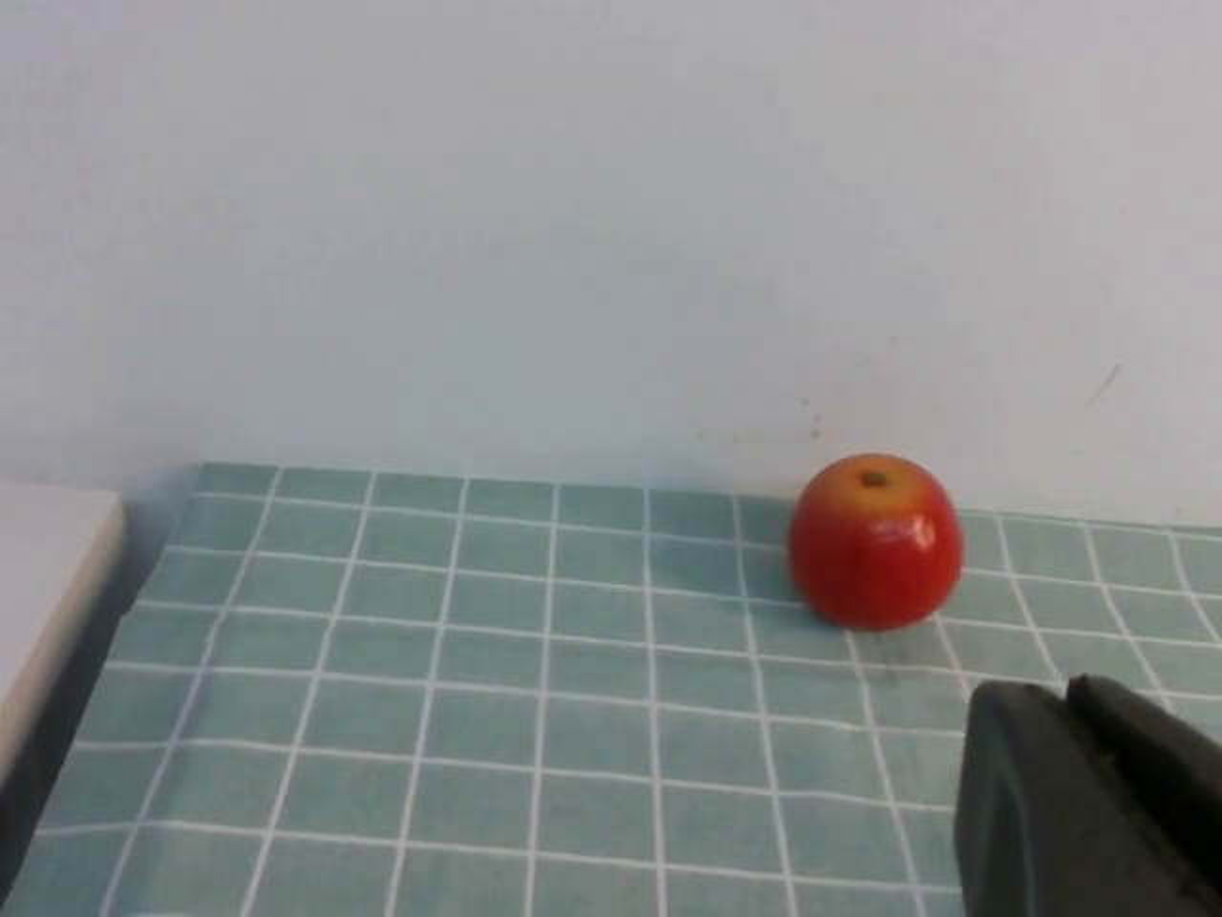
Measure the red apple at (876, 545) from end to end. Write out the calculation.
Real size: about 7.9 cm
Opposite edges: (876, 455), (876, 631)
Apparent size = 631 - 455 = 176 px
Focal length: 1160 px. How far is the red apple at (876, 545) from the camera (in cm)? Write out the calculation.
Distance from the camera = focal length * real size / apparent size = 1160 * 7.9 / 176 = 52.1 cm
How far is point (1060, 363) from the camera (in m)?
0.583
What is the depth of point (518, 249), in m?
0.538
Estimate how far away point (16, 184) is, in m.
0.511
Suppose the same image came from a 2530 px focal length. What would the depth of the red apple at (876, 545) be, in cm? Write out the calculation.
Distance from the camera = focal length * real size / apparent size = 2530 * 7.9 / 176 = 113.6 cm
